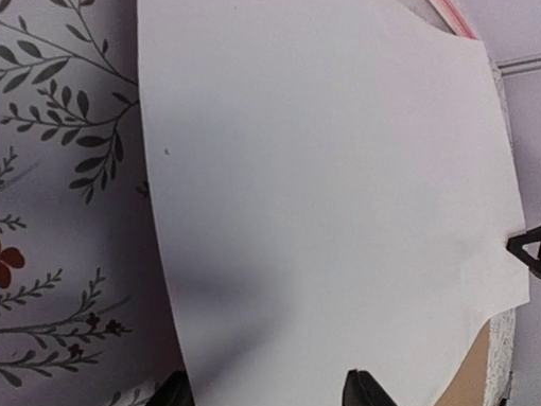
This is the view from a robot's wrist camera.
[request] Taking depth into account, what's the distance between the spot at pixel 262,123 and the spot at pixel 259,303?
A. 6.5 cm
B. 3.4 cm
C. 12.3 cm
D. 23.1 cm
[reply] A. 6.5 cm
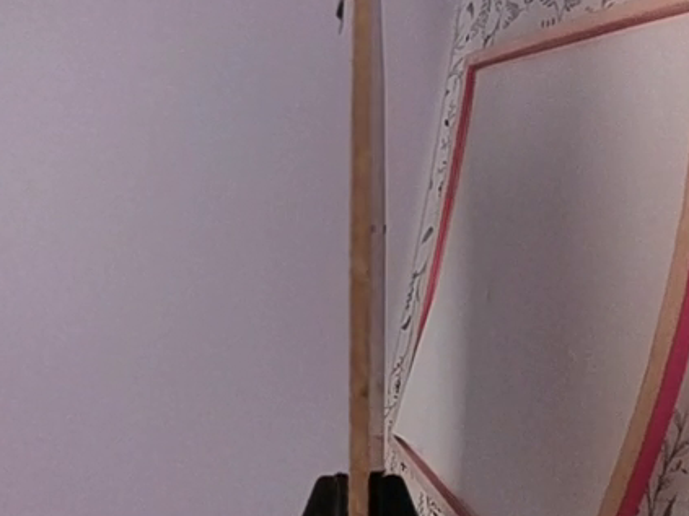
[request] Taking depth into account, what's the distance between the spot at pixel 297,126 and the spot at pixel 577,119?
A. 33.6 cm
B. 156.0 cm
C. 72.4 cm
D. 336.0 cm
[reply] A. 33.6 cm
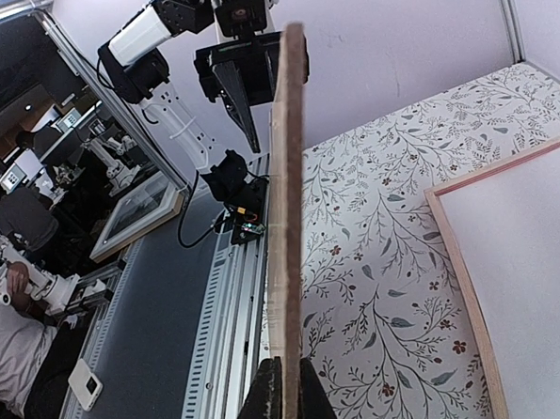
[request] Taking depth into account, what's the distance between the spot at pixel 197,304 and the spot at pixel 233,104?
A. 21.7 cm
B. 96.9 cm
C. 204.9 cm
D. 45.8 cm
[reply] D. 45.8 cm
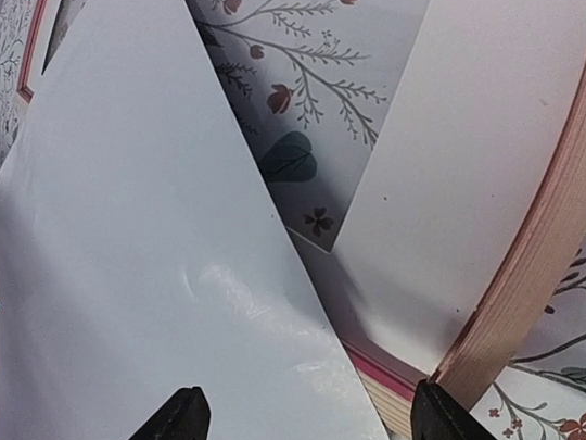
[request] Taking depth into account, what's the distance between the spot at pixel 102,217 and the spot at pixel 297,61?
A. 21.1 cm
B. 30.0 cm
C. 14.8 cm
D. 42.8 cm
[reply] C. 14.8 cm
